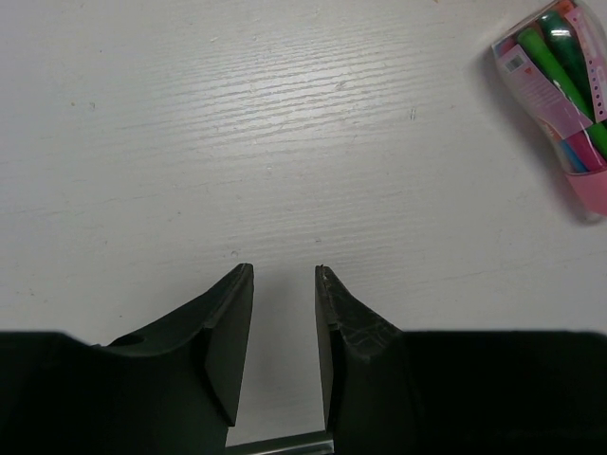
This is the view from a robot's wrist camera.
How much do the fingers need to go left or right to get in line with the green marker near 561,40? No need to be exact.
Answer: Right by 14 cm.
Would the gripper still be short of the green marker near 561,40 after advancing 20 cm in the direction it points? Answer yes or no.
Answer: No.
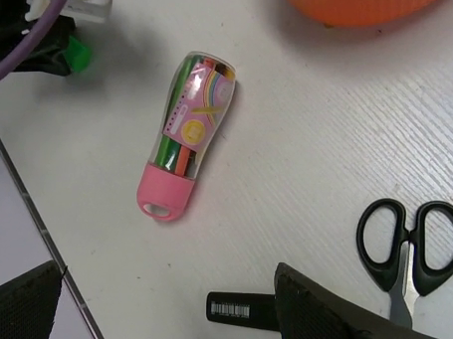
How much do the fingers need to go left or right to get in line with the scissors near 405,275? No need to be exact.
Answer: Right by 15 cm.
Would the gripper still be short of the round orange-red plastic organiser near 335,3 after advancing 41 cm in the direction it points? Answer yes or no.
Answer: No.
